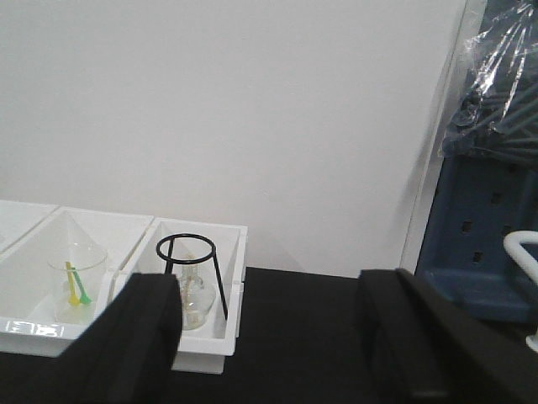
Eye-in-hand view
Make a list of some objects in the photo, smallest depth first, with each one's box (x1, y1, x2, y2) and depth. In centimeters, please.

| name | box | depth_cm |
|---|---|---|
| white plastic bin | [114, 218, 247, 374] | 49.5 |
| white plastic bin | [0, 208, 153, 356] | 49.8 |
| black metal ring stand | [156, 233, 228, 320] | 54.0 |
| clear plastic bag | [441, 3, 538, 169] | 59.1 |
| clear glass flask | [179, 264, 216, 330] | 59.7 |
| white plastic bin | [0, 199, 58, 254] | 70.0 |
| blue plastic crate | [416, 157, 538, 322] | 73.9 |

